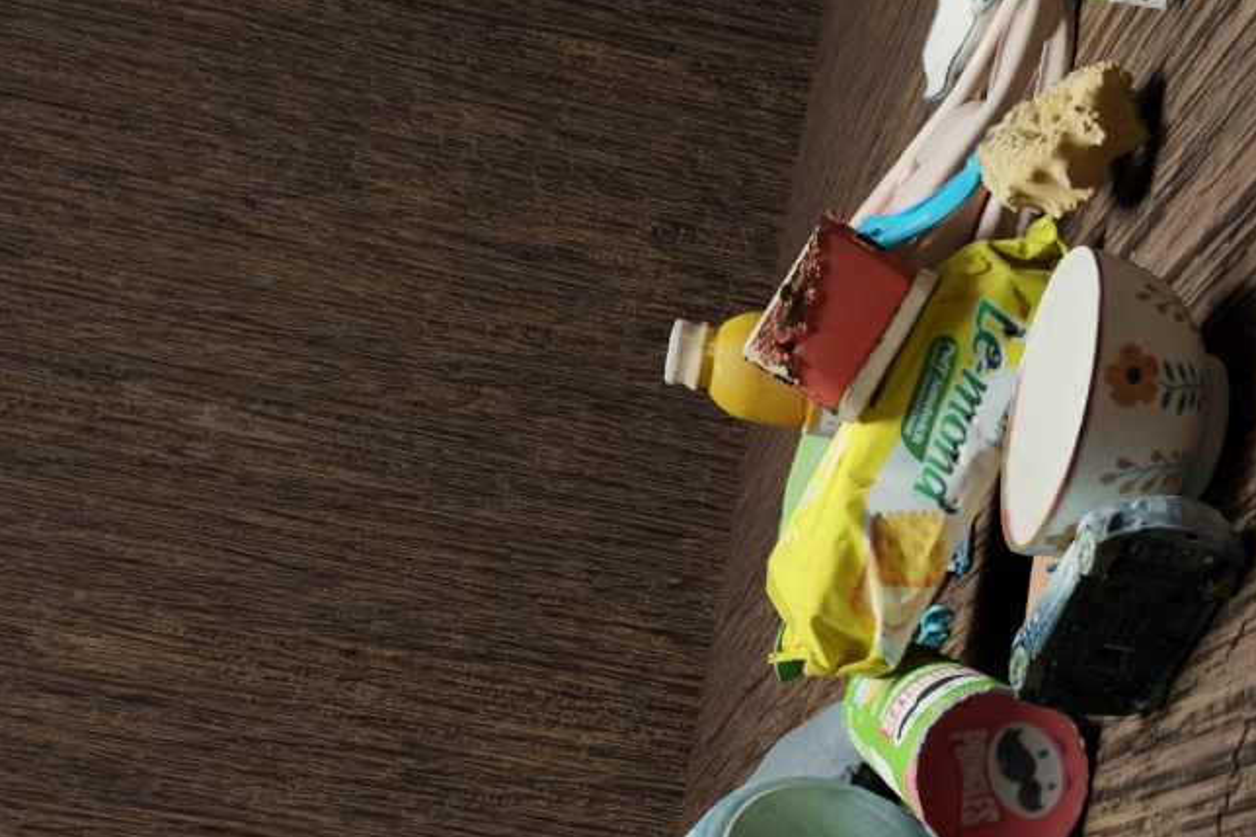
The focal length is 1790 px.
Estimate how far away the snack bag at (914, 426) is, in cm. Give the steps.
Edge pixels: (1045, 220), (798, 673)
Physical size ≈ 26.2 cm
Size in the image = √((1045 − 798)² + (673 − 220)²) = 516 px
Distance from the camera = focal length × physical size / size in the image = 1790 × 26.2 / 516 = 90.9 cm
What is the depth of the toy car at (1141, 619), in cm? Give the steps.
Edge pixels: (1193, 499), (1070, 714)
Physical size ≈ 8.6 cm
Size in the image = √((1193 − 1070)² + (714 − 499)²) = 248 px
Distance from the camera = focal length × physical size / size in the image = 1790 × 8.6 / 248 = 62.1 cm
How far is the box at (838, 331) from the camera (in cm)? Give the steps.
Edge pixels: (884, 248), (796, 392)
Physical size ≈ 8.6 cm
Size in the image = √((884 − 796)² + (392 − 248)²) = 169 px
Distance from the camera = focal length × physical size / size in the image = 1790 × 8.6 / 169 = 91.1 cm
